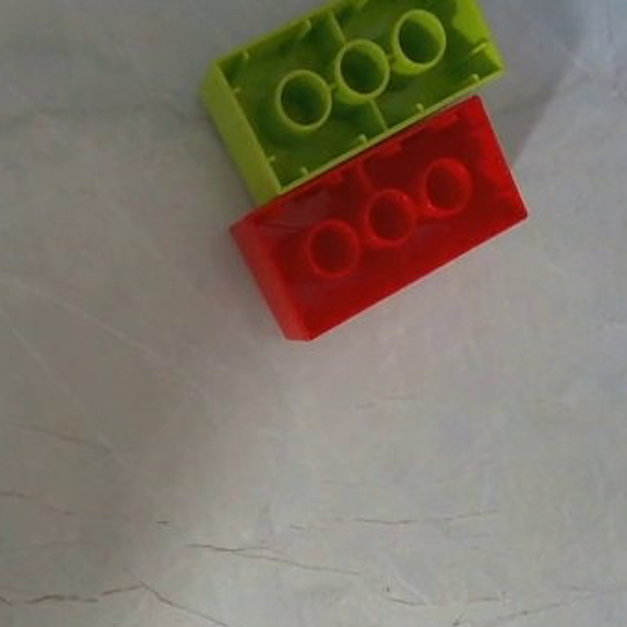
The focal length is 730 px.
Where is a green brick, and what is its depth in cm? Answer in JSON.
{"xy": [344, 76], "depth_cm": 17.0}
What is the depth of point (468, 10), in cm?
16.8
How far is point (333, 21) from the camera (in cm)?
16.2
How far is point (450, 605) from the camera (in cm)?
21.0
